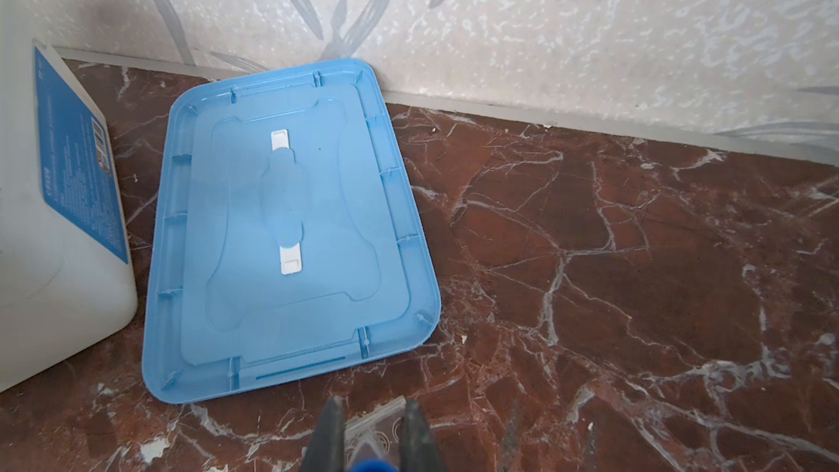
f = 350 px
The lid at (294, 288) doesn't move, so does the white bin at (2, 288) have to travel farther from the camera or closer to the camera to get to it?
Farther

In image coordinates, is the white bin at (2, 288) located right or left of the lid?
Left

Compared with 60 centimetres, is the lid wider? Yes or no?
No

